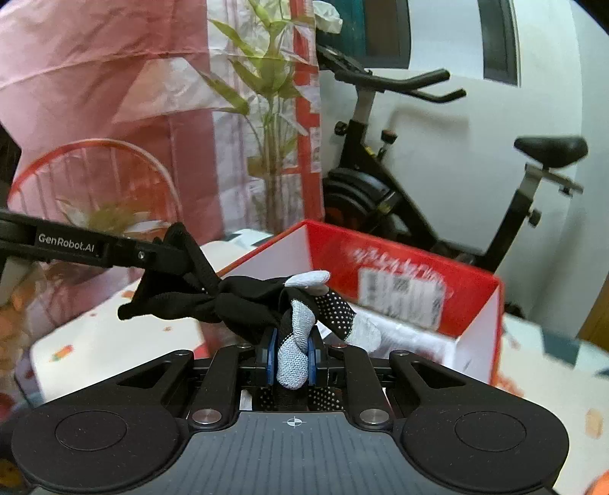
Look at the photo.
Please tell me the depth of the plant near column 267, row 95 as seen from the camera. Answer in a sentence.
Answer:
Relative to the camera, the plant near column 267, row 95 sits at a depth of 623 millimeters.
Please tell me the depth of the spot at pixel column 343, row 212 as seen from the camera. Answer in a sentence.
Answer:
Relative to the camera, the spot at pixel column 343, row 212 sits at a depth of 1006 millimeters.
Please tell me the depth of the open red box near column 400, row 267 as seen from the camera. Answer in a sentence.
Answer:
Relative to the camera, the open red box near column 400, row 267 sits at a depth of 364 millimeters.
Please tell me the depth of the spot at pixel column 281, row 221 as seen from the camera. Answer in a sentence.
Answer:
Relative to the camera, the spot at pixel column 281, row 221 sits at a depth of 827 millimeters.
Please tell me the depth of the spot at pixel column 503, row 274 as seen from the camera. Answer in a sentence.
Answer:
Relative to the camera, the spot at pixel column 503, row 274 sits at a depth of 954 millimeters.
Please tell me the depth of the spot at pixel column 239, row 297 as seen from the camera. Answer in a sentence.
Answer:
Relative to the camera, the spot at pixel column 239, row 297 sits at a depth of 156 millimeters.
is the spot at pixel column 209, row 47 behind the spot at pixel column 91, row 353 depth-wise
Answer:
Yep
